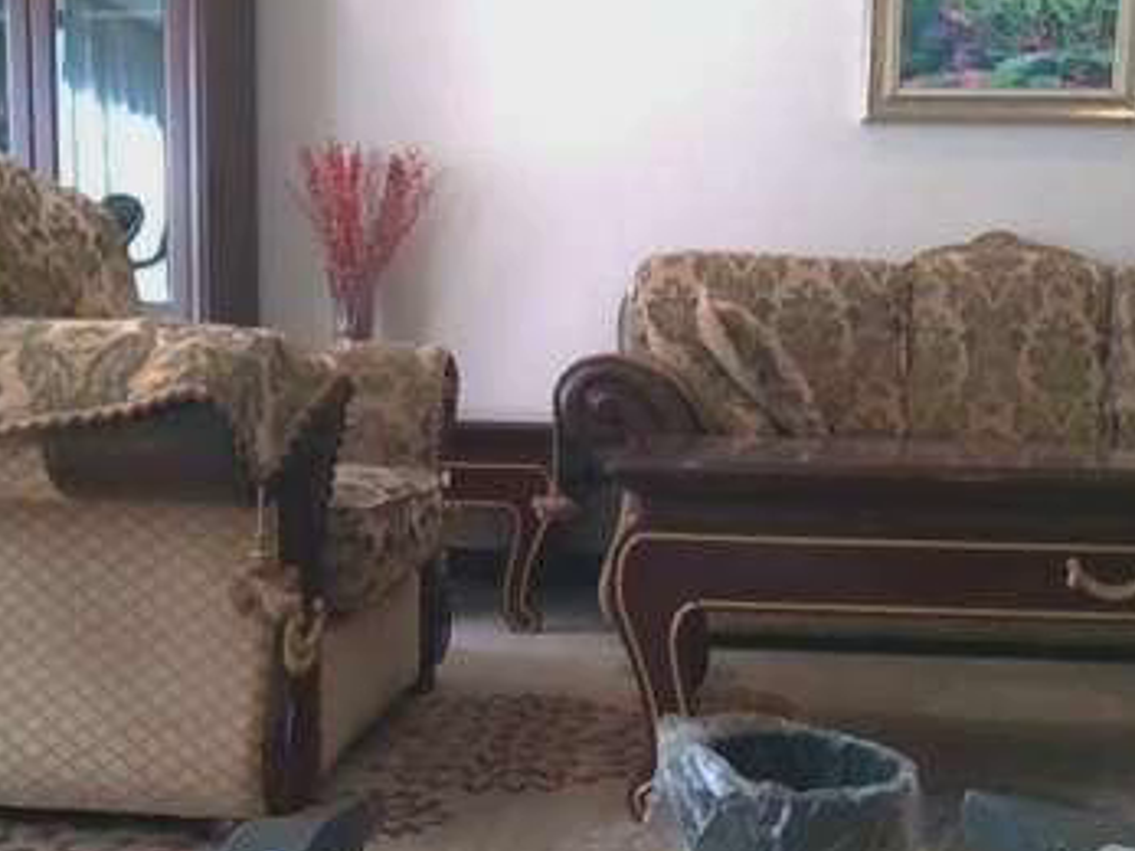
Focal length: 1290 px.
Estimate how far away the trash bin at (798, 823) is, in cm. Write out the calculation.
Real span ≈ 21.1 cm
Edge pixels: (672, 823), (917, 823)
Span in the image = 917 - 672 = 245 px
Distance from the camera = focal length · real span / span in the image = 1290 · 21.1 / 245 = 111.1 cm
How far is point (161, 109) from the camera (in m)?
3.270
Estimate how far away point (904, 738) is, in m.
2.109
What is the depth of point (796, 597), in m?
1.671
